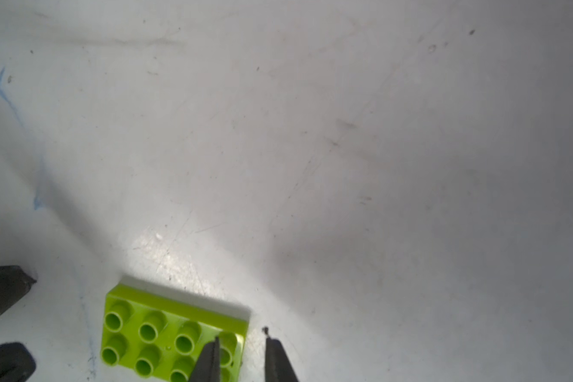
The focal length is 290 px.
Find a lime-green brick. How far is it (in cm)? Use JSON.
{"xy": [159, 331], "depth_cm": 12.2}
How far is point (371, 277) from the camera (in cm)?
11.6
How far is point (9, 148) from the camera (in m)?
0.134
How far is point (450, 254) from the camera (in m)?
0.110
